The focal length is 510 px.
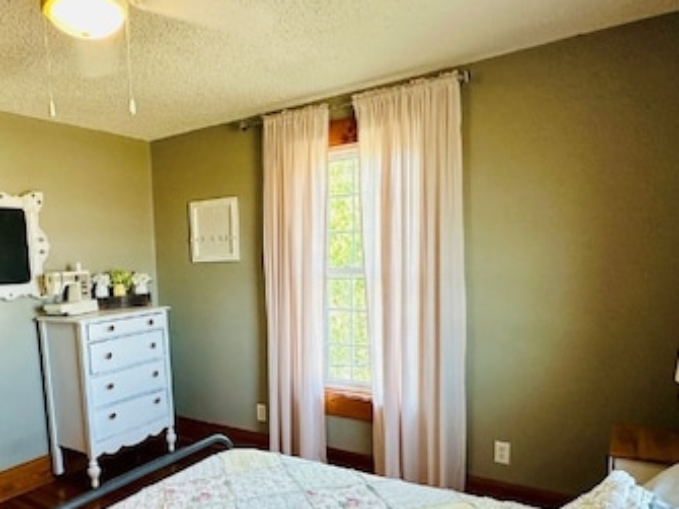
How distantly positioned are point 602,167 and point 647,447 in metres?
1.28

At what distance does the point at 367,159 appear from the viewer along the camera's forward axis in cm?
312

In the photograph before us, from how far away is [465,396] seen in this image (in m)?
2.91

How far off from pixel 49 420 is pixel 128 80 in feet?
7.24

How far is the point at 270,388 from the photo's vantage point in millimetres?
3370

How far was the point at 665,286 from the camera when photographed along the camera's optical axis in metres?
2.60

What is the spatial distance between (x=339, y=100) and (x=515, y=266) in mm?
1420

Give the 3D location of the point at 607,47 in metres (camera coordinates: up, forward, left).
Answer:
(0.91, 2.73, -1.17)

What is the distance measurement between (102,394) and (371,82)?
2.47 meters

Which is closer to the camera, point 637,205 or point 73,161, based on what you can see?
point 637,205

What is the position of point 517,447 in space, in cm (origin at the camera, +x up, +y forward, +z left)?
(-107, 286, -94)

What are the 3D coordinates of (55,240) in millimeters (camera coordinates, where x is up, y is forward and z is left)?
(94, 3227, 1950)

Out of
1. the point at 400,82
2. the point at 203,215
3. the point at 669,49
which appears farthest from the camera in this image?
the point at 203,215

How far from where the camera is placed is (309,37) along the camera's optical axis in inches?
95.7

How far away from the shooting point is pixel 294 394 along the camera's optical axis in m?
3.31

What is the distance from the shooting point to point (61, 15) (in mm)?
1586

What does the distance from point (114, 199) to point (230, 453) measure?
2.42 meters

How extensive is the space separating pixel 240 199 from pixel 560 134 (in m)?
1.96

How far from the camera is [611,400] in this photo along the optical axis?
8.80 feet

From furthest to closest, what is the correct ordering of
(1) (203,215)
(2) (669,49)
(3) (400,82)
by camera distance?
(1) (203,215) → (3) (400,82) → (2) (669,49)

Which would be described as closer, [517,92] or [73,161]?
[517,92]

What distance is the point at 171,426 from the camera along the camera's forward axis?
342cm

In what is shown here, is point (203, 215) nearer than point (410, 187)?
No
